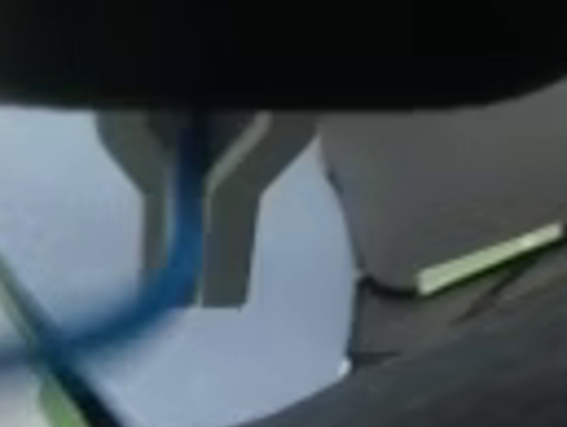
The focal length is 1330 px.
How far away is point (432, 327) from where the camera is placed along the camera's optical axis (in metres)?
1.15

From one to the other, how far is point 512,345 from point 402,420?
73 mm

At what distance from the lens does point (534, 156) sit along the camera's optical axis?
1.22m

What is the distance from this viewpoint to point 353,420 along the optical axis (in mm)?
717

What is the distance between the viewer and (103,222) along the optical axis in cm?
89.2

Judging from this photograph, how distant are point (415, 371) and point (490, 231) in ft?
1.56

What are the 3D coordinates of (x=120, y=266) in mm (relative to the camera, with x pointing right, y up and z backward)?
(-108, -36, -890)

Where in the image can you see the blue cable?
(186, 239)

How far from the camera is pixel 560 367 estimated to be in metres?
0.68

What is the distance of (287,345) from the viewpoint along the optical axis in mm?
1061

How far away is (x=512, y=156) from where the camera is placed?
4.041 feet

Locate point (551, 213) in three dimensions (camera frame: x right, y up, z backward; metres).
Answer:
(0.225, 0.000, -1.183)

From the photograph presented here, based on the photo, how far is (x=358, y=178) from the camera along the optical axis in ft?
4.26
